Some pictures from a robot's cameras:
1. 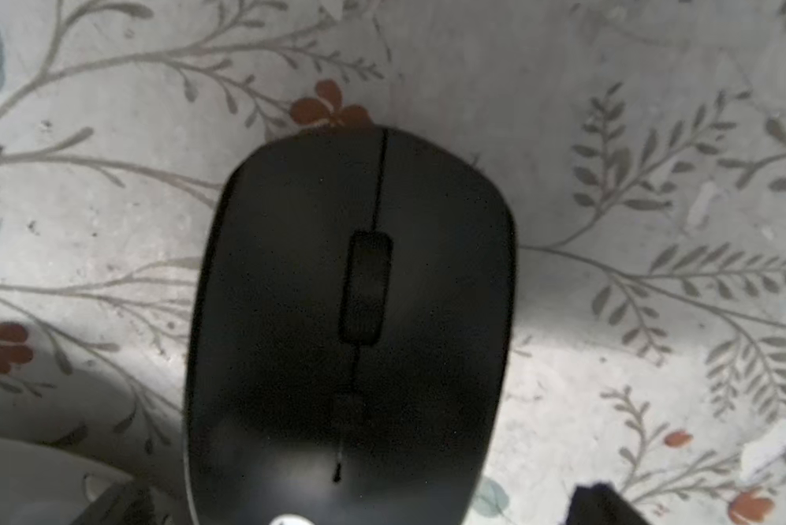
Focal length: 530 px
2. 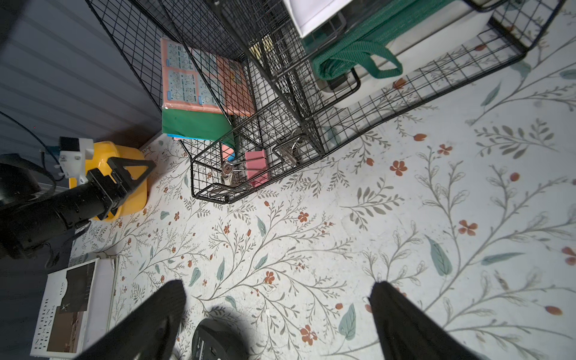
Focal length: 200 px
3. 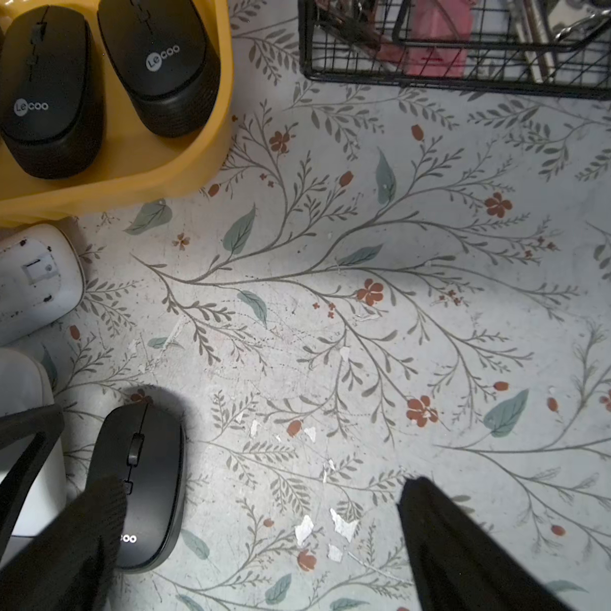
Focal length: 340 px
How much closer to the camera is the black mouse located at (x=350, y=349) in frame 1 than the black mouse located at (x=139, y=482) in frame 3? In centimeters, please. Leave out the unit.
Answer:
11.4
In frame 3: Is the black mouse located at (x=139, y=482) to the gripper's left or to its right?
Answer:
left
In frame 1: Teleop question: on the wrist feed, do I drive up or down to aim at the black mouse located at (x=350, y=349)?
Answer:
up
